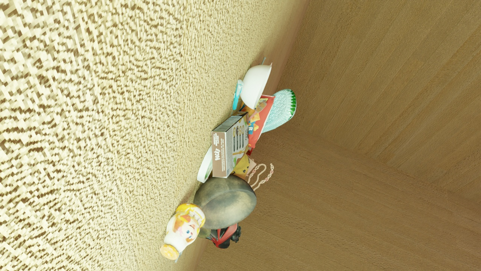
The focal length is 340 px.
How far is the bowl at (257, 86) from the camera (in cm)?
86.3
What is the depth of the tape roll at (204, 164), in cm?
79.4
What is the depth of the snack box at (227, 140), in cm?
79.7
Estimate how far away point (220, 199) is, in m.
0.84
